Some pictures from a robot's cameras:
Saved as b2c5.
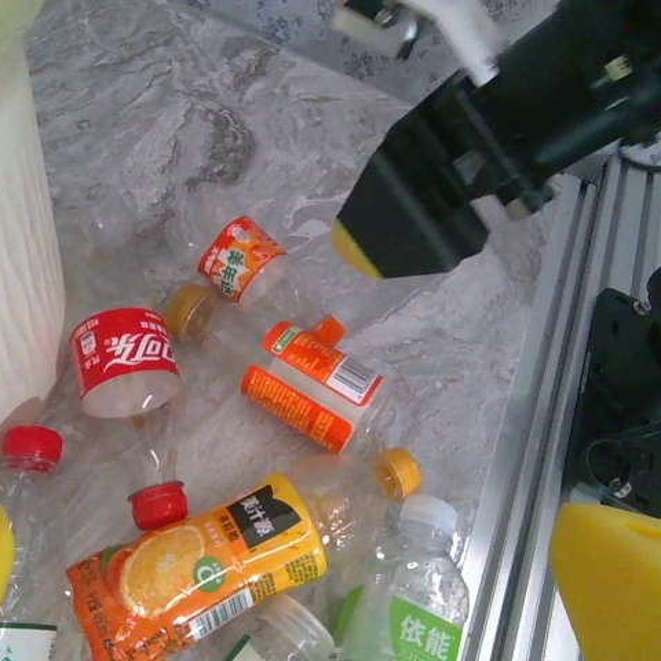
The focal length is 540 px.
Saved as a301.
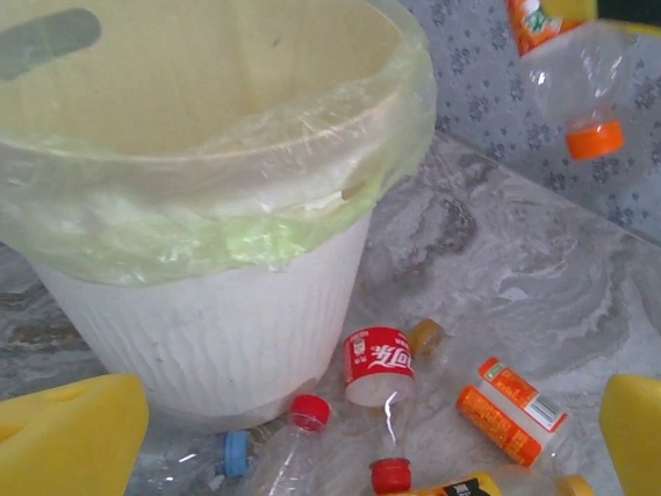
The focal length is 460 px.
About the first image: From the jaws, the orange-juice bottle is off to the left as seen in the photo.
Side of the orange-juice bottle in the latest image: right.
